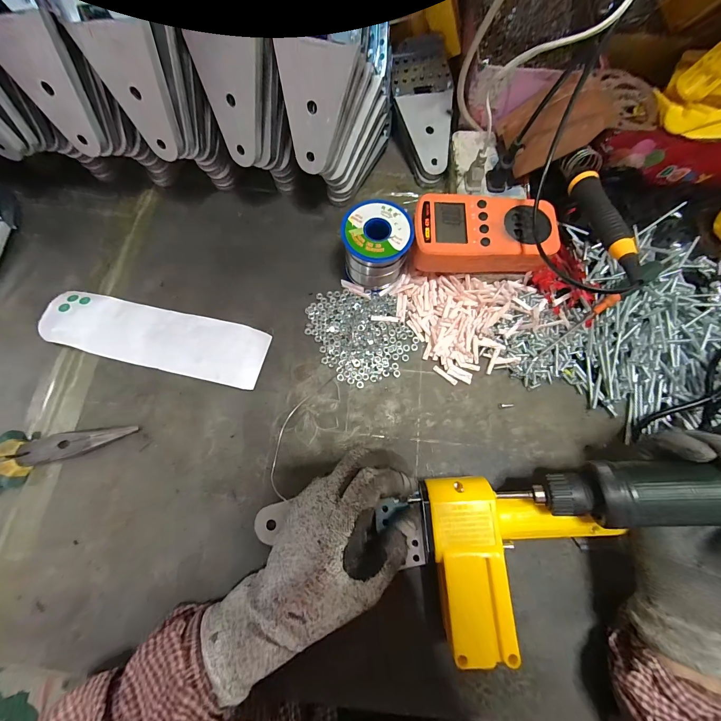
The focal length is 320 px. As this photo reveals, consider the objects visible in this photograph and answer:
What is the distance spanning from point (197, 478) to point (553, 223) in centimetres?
39.3

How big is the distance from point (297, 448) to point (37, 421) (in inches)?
9.45

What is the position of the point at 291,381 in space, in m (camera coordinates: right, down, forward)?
(-0.067, 0.021, 0.315)

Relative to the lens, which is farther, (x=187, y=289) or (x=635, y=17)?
(x=635, y=17)

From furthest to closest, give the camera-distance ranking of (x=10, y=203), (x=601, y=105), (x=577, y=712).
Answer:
1. (x=10, y=203)
2. (x=601, y=105)
3. (x=577, y=712)

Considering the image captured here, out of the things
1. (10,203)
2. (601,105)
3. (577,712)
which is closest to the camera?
(577,712)

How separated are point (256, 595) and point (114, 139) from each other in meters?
0.410

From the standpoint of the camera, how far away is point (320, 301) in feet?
1.112

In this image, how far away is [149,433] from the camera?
0.978 feet

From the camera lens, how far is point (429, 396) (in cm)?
31.5

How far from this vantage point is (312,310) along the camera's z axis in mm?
335

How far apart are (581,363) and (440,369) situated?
141 mm

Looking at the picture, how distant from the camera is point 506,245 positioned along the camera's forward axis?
0.945 feet

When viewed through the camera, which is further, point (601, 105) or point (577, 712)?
point (601, 105)

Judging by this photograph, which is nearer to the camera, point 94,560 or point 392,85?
point 94,560

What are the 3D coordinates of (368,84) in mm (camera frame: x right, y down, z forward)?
(7, -254, 298)

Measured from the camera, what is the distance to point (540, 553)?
281mm

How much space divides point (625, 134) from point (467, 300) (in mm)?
224

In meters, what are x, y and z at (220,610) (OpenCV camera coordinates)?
(-0.095, 0.171, 0.222)

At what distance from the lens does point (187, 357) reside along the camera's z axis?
0.314 meters

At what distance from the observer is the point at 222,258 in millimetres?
353

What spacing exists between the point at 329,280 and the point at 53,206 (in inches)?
13.31

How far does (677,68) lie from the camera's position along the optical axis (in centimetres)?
35.5
